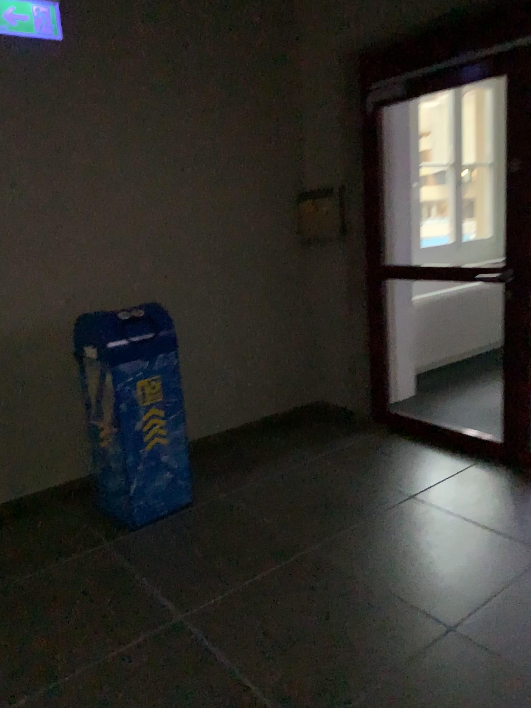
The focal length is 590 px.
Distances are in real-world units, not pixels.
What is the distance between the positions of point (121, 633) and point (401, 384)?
2914 millimetres

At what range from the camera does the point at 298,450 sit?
372cm

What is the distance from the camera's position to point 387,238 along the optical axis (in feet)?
13.6

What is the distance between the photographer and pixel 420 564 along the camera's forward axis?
2430mm

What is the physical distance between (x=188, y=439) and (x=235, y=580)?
1.56m

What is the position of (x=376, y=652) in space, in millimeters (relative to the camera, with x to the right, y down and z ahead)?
(374, 1024, 1962)

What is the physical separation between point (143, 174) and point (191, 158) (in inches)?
13.5

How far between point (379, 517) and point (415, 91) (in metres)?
2.37

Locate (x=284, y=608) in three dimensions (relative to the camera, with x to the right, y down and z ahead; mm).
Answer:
(78, 996, 2230)

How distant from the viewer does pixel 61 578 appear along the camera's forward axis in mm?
2541

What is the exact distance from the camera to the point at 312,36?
379 cm

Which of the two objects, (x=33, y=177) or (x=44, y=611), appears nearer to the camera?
(x=44, y=611)

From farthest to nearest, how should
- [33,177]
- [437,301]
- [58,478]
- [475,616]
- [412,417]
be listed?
[437,301]
[412,417]
[58,478]
[33,177]
[475,616]

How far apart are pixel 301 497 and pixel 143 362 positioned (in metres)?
1.09

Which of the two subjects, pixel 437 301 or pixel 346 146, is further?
pixel 437 301

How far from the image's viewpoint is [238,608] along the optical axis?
7.39 ft

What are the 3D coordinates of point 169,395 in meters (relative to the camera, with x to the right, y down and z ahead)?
(-0.48, 0.25, 2.93)

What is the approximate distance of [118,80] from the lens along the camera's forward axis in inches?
129

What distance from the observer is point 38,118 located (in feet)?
9.99

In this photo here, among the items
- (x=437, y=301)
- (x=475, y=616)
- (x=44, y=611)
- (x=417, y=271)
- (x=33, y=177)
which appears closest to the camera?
(x=475, y=616)

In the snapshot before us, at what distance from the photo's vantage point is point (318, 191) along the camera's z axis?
403 centimetres

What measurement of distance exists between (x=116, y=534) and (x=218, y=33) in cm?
298

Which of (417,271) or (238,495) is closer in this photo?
(238,495)
